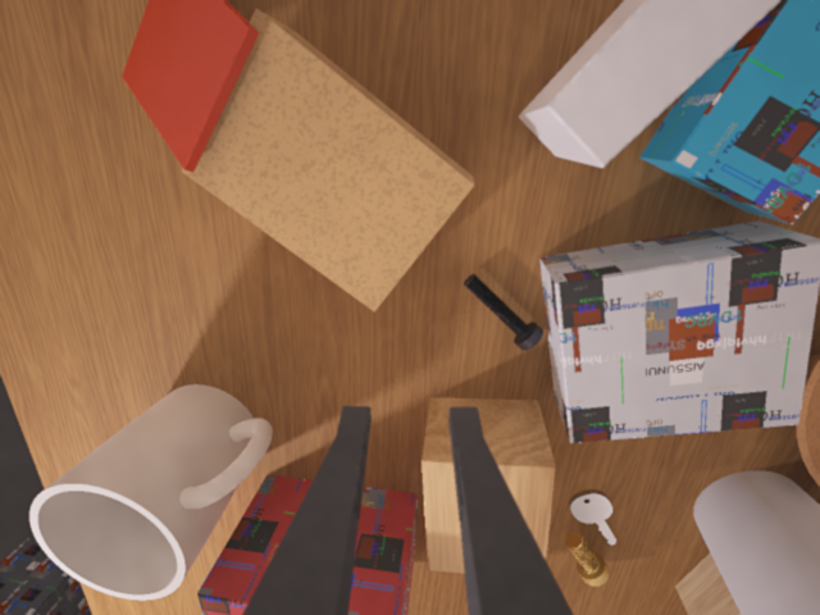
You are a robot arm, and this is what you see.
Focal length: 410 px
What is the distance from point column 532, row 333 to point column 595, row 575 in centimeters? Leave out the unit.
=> 17
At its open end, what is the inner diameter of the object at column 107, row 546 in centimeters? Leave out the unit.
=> 7
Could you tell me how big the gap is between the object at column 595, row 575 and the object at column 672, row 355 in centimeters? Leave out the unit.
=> 10
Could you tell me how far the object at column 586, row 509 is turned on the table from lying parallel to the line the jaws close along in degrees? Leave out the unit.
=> 58
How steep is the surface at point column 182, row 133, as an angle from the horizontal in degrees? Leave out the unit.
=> 33
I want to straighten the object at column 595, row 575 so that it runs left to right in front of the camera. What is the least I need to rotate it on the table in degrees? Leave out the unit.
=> 57
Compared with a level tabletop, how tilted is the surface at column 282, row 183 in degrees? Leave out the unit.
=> 0
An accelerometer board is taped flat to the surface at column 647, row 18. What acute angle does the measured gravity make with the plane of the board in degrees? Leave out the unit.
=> 90
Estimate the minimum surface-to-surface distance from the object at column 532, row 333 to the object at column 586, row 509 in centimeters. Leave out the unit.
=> 11
